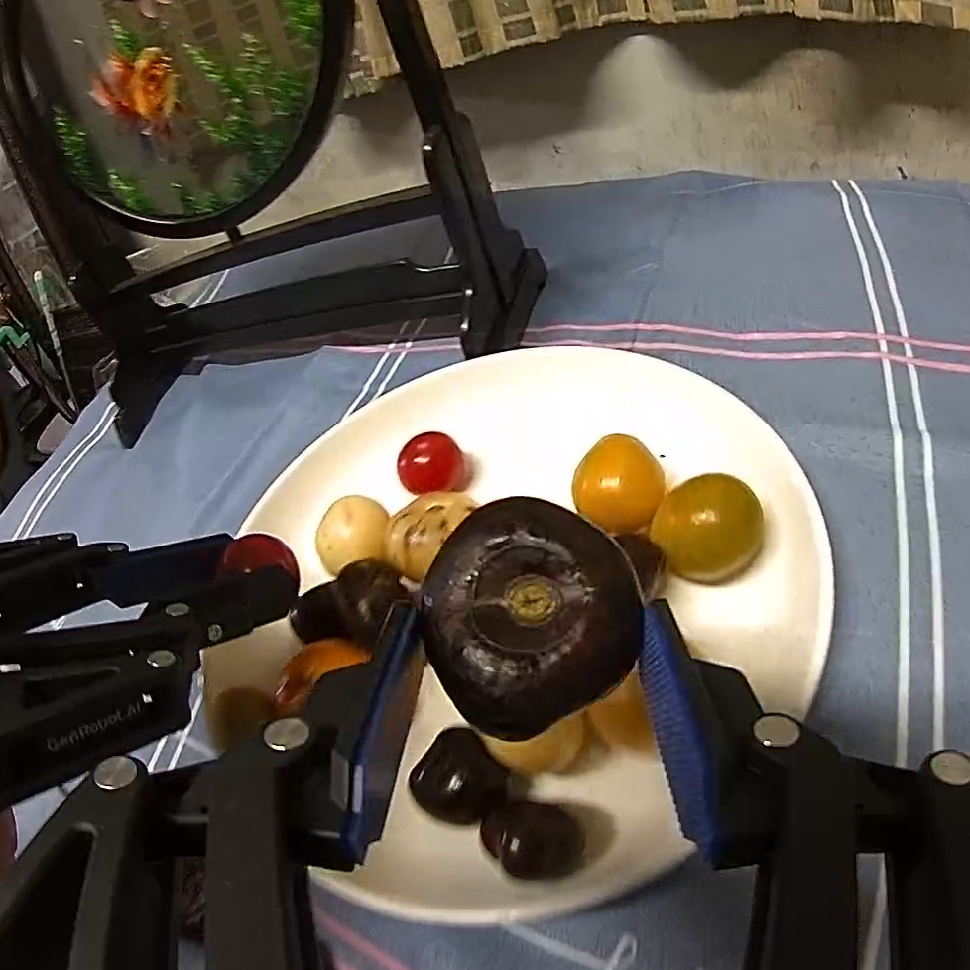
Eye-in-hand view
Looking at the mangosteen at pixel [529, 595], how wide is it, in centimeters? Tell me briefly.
The width of the mangosteen at pixel [529, 595] is 4.3 cm.
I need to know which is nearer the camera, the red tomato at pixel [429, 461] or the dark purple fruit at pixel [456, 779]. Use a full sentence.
Looking at the red tomato at pixel [429, 461] and the dark purple fruit at pixel [456, 779], what sits nearer the lens is the dark purple fruit.
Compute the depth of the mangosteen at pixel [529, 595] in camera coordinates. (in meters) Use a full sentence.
The estimated depth of the mangosteen at pixel [529, 595] from the camera is 0.113 m.
